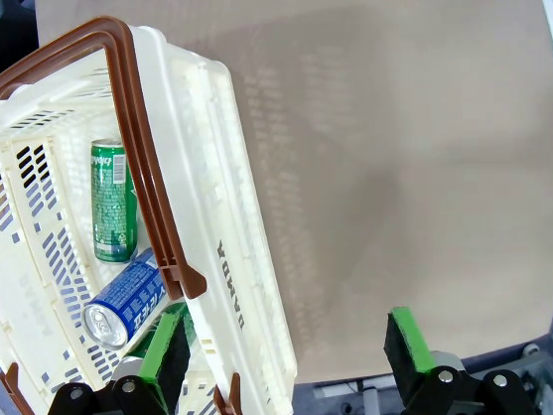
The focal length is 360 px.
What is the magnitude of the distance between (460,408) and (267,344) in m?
0.256

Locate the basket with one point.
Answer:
(219,225)

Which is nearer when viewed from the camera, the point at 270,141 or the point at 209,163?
the point at 209,163

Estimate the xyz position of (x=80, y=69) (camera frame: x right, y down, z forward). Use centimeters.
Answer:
(-11.6, -8.2, 18.2)

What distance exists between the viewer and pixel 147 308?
12.83 inches

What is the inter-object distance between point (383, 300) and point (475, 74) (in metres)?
0.265

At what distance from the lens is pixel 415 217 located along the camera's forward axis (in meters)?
0.358

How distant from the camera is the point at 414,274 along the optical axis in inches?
14.72

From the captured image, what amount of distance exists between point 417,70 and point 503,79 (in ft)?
0.321

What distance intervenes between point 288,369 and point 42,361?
0.278 meters

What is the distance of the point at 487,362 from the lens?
1.287 m

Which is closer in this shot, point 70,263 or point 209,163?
point 209,163

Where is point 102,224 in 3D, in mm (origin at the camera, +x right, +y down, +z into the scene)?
(-186, 17, 355)

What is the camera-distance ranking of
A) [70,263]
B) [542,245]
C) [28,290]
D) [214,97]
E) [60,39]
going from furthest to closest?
[70,263]
[542,245]
[28,290]
[214,97]
[60,39]

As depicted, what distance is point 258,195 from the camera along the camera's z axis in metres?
0.375

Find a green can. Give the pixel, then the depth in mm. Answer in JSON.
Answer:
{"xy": [113, 201], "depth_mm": 348}

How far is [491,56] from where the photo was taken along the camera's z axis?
301 mm

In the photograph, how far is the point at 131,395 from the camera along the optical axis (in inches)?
3.42

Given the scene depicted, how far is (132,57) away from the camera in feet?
0.509
